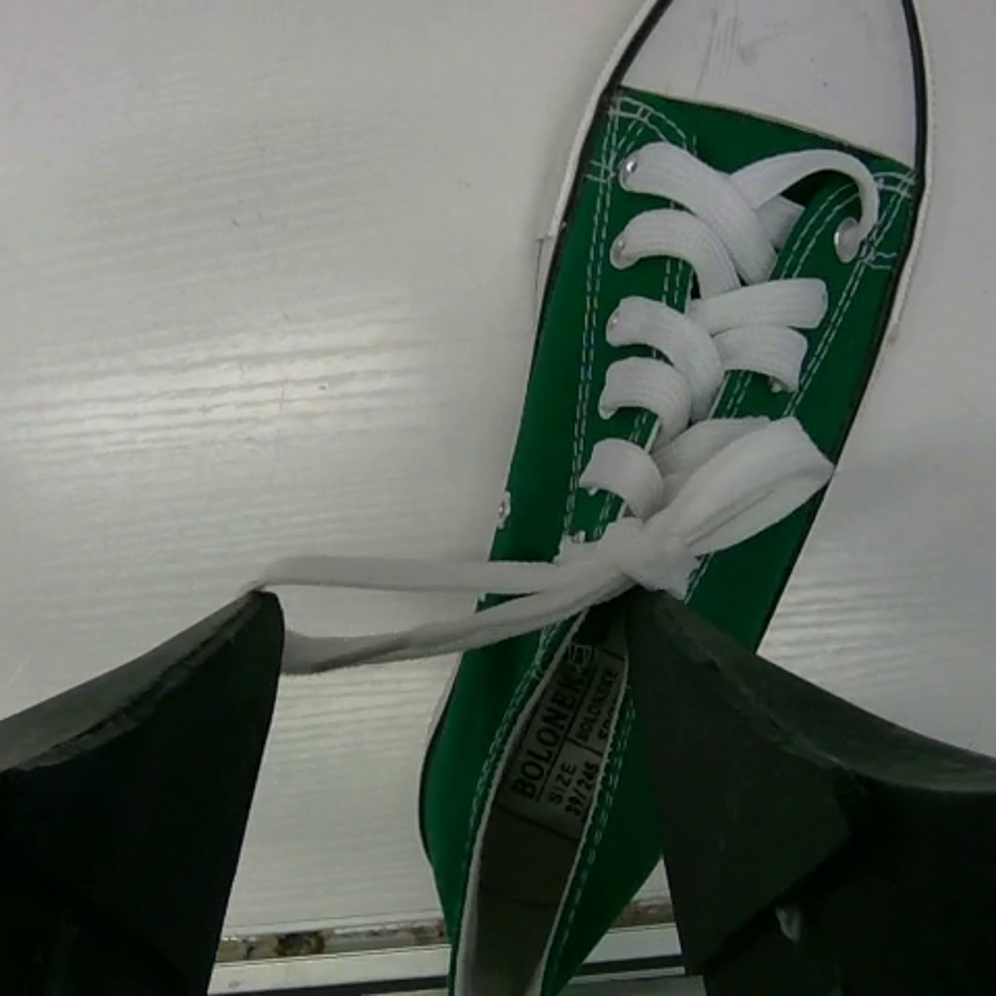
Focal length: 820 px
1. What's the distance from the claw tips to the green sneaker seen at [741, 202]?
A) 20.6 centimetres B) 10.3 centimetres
B
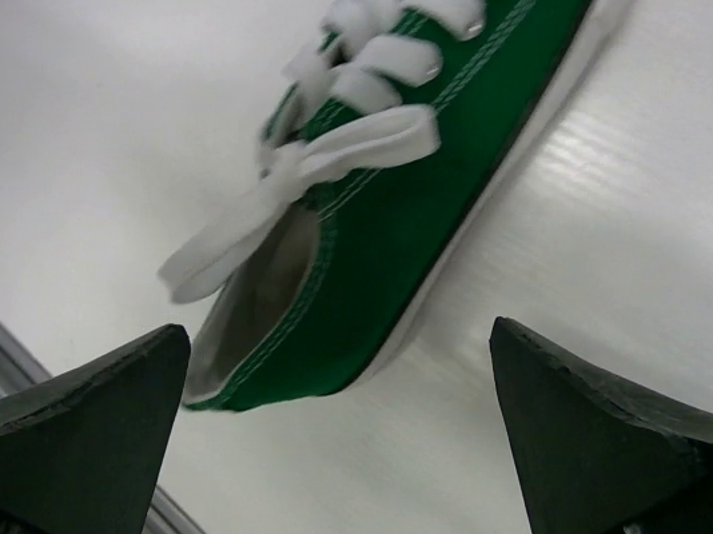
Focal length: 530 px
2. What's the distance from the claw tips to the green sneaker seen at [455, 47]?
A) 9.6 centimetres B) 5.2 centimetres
A
